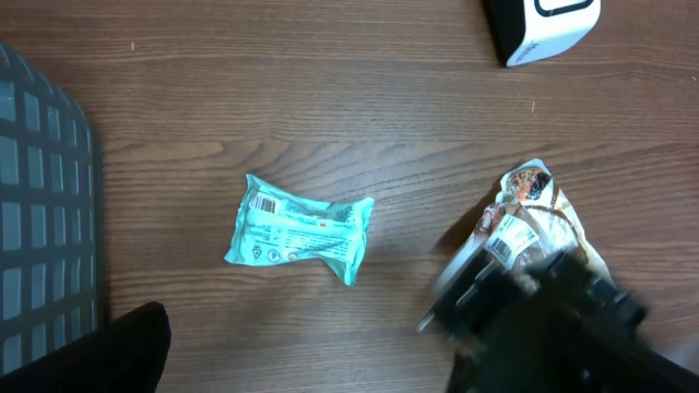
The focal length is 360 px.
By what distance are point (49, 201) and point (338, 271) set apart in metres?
0.227

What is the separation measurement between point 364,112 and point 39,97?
0.264 m

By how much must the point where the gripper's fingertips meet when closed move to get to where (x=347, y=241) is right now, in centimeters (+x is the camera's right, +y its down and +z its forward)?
(-0.2, 0.7, 23.1)

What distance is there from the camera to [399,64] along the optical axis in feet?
1.270

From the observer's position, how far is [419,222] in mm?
377

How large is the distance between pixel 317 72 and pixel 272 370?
0.304 meters

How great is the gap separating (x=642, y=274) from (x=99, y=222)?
1.922 ft

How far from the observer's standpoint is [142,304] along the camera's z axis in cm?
32.9

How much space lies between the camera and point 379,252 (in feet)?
1.207

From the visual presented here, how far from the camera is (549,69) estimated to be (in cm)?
41.7

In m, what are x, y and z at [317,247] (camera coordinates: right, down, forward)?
(-0.032, 0.046, 0.328)

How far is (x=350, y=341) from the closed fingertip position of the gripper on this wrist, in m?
0.284

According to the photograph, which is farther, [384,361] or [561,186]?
[561,186]

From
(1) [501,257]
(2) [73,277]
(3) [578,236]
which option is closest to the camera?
(2) [73,277]

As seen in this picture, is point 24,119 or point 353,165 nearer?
point 24,119

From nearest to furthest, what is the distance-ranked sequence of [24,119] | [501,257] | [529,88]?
[24,119]
[501,257]
[529,88]

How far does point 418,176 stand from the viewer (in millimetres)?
381

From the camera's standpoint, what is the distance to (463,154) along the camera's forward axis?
391mm

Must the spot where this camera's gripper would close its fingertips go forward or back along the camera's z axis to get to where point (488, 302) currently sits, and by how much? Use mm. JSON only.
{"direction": "forward", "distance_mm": 120}

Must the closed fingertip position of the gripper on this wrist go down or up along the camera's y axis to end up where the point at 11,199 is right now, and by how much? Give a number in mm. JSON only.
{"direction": "up", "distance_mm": 33}

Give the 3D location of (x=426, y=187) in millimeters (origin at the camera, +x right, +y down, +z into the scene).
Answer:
(80, -11, 381)

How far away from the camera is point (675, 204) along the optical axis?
16.90 inches

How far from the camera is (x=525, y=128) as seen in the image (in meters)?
0.406

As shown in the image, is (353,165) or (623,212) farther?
(623,212)

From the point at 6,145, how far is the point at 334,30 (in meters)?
0.294

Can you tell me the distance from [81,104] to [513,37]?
0.436 m

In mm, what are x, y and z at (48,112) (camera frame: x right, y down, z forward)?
(-211, -59, 245)
